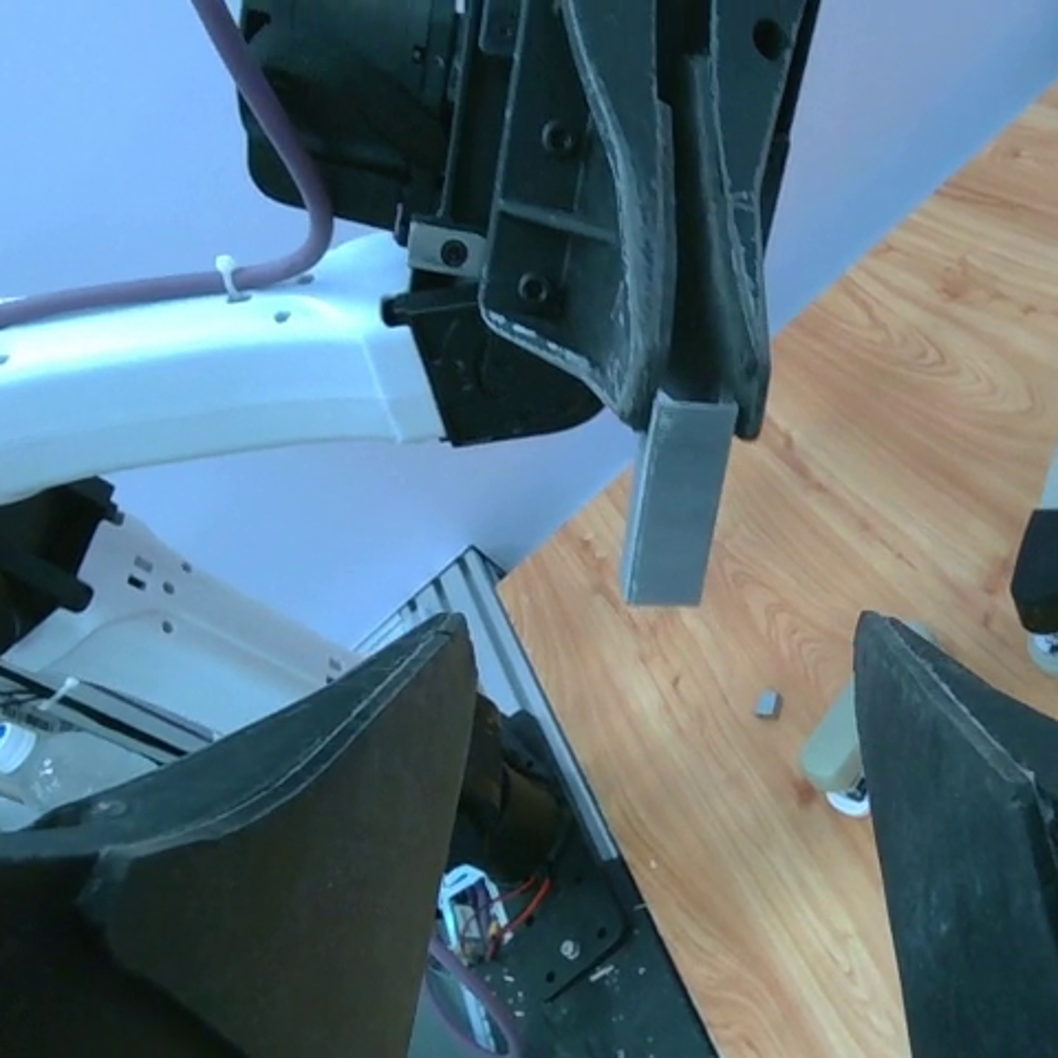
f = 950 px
**Determine the physical width of the flat grey staple strip. (in centimetres)**
1.3 centimeters.

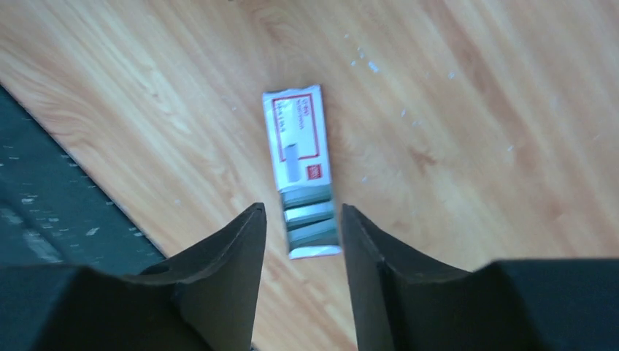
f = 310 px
**Determine the physical width of the red-and-white staple box.
A) 1.9 centimeters
B) 1.3 centimeters
C) 2.7 centimeters
D) 3.9 centimeters**
D

